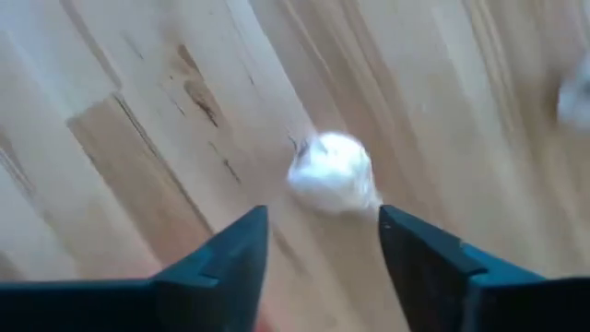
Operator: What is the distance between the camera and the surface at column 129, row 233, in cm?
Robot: 19.5 centimetres
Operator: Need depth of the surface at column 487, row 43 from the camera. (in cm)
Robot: 16.9 centimetres
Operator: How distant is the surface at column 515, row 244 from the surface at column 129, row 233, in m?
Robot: 0.252 metres
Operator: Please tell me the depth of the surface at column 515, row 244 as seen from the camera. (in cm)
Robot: 19.3 centimetres
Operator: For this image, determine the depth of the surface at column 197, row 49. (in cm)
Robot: 17.2 centimetres
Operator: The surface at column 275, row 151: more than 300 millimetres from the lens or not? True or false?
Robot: false
